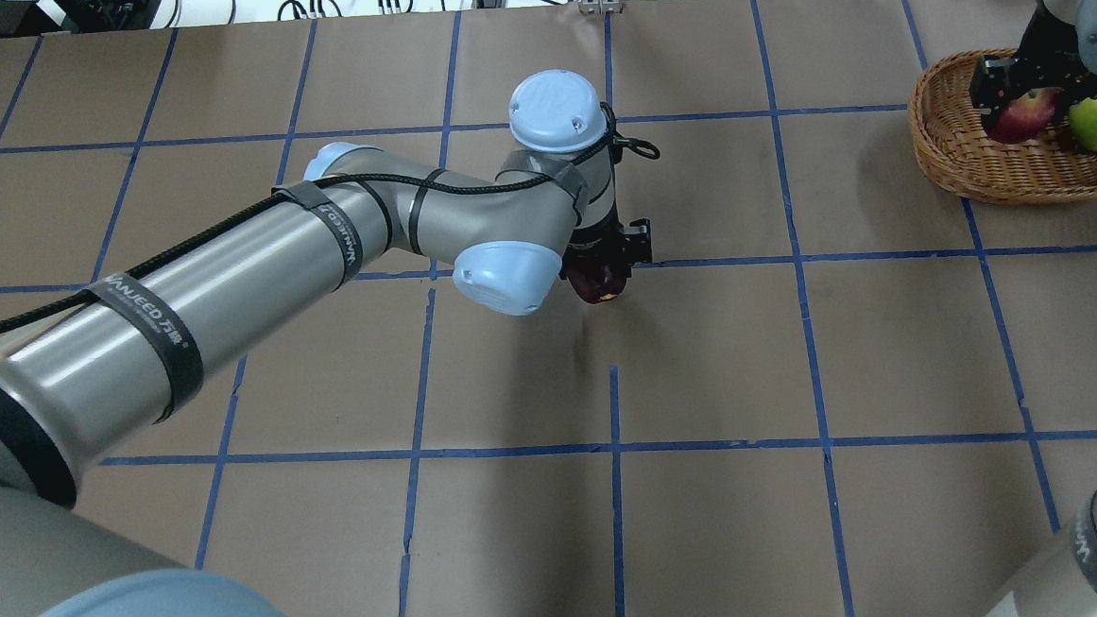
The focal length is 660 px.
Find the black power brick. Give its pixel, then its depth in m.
(126, 0), 1.227 m
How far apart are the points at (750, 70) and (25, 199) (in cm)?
110.7
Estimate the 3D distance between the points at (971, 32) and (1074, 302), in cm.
44.4
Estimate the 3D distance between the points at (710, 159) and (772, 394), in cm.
34.7
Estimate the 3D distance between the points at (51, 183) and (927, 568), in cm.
129.5
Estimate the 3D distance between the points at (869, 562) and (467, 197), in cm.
58.4
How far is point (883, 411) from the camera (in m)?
0.786
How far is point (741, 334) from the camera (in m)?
0.835
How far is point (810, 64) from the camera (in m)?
1.002
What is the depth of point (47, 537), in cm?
22.0
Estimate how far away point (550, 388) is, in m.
0.823
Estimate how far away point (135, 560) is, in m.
0.223
